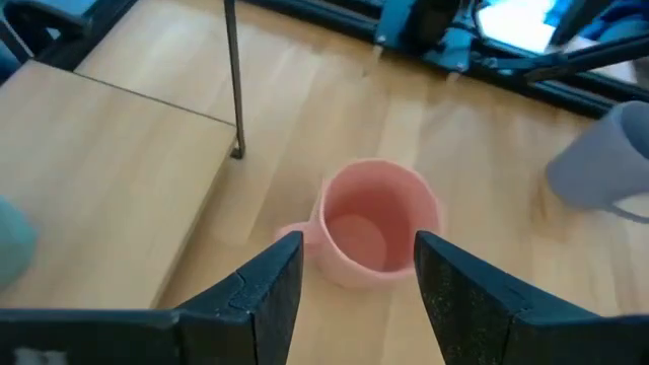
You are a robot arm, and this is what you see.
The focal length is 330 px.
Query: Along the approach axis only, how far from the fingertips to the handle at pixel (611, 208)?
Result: 226 millimeters
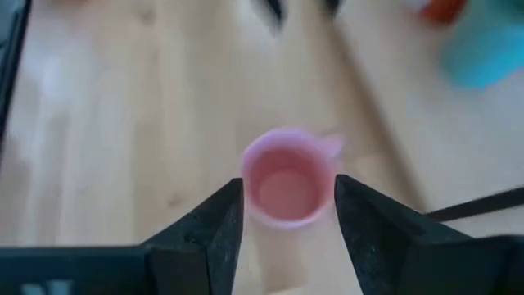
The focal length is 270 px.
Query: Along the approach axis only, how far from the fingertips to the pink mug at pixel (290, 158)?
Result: 178 millimeters
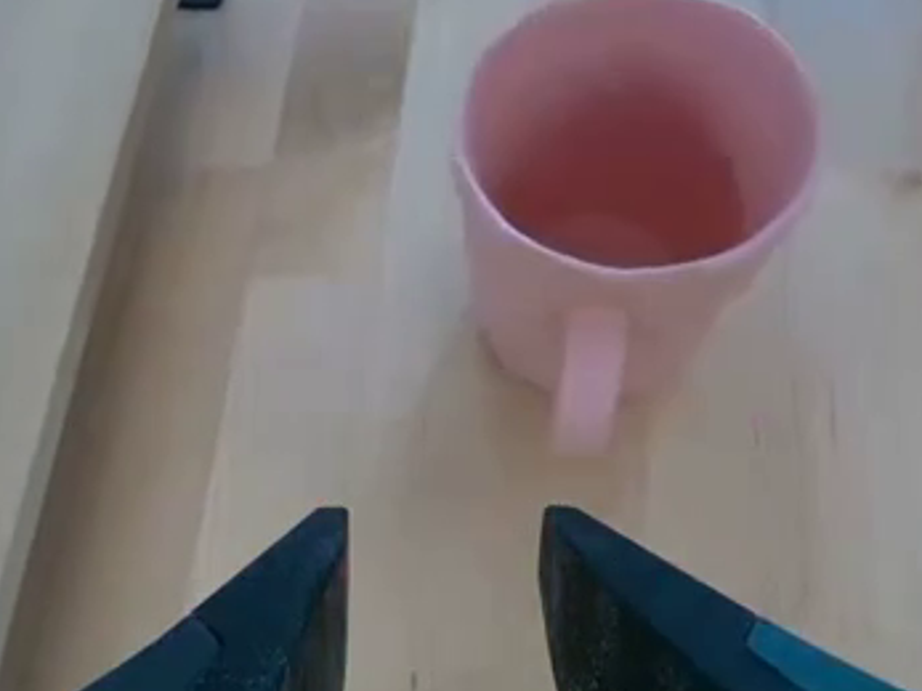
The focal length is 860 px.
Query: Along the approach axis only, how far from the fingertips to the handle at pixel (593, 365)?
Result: 110 millimeters
